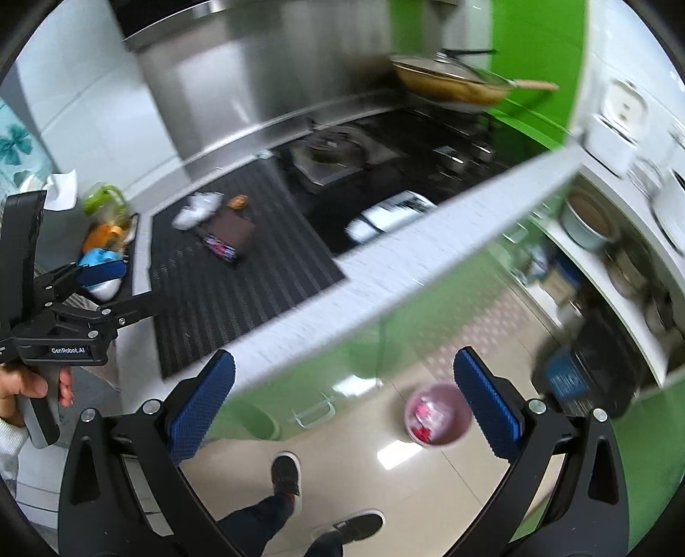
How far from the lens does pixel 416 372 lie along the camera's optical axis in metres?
1.000

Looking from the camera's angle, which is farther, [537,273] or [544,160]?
[537,273]

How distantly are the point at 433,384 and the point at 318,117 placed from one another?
0.832 metres

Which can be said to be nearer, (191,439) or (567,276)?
(191,439)

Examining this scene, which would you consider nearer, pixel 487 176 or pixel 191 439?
pixel 191 439

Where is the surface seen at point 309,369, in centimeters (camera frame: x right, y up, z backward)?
(-4.8, -13.3, -36.4)

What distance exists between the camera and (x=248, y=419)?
1.365ft

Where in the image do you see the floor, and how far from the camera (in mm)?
[385,454], 824 mm

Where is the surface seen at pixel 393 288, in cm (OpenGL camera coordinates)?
(6.6, -1.4, -33.5)

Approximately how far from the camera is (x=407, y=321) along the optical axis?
470 mm

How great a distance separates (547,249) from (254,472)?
5.186ft

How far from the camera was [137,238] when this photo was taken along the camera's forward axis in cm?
47.4

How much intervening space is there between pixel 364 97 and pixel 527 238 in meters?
0.628

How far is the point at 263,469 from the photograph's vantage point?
2.684ft

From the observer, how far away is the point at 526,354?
3.141 ft

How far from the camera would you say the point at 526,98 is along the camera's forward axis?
22.18 inches

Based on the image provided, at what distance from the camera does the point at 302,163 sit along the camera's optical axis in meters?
0.509

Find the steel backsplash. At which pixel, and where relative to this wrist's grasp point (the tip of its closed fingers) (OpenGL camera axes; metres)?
(257,86), offset (-0.206, 0.498, -0.359)

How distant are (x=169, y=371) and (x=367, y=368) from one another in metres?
0.415
